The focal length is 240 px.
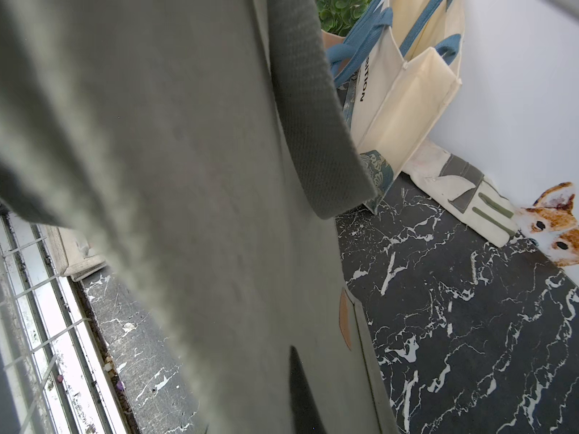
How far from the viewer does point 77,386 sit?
0.289m

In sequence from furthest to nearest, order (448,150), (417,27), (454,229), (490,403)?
1. (448,150)
2. (454,229)
3. (417,27)
4. (490,403)

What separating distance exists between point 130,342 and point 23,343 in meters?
0.129

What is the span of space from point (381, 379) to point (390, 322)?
0.356 m

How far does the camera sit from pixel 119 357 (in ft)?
1.006

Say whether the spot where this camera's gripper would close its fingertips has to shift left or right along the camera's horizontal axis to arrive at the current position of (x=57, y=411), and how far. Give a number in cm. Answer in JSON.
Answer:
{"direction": "left", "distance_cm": 27.9}

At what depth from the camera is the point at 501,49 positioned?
1.426 ft

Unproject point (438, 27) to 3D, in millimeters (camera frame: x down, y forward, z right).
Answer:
(-277, 392, 232)

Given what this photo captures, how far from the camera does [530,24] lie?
39.7 centimetres

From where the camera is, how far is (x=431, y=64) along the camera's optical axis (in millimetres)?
273

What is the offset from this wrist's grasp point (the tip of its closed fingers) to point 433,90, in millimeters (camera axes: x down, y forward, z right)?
(-183, 183, 157)

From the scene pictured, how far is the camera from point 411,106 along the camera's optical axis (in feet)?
0.996

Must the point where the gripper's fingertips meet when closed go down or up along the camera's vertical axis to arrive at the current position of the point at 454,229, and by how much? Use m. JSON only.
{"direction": "up", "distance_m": 0.030}

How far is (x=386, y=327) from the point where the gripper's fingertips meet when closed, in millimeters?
341

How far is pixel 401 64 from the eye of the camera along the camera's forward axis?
0.856 feet

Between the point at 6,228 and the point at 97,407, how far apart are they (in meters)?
0.286

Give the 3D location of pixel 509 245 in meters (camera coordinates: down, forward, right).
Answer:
(0.052, 0.486, 0.427)

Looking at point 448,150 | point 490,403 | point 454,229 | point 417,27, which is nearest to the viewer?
point 490,403

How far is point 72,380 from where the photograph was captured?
290 mm

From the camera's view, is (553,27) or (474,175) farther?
(474,175)

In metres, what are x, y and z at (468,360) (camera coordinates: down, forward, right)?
(0.207, 0.381, 0.275)

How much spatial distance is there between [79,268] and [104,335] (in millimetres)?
93

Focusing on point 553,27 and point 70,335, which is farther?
point 553,27

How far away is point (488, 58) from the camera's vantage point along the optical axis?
45.1cm

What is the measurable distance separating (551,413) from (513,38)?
1.800ft

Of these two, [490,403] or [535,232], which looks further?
[535,232]

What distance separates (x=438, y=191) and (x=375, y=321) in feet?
0.944
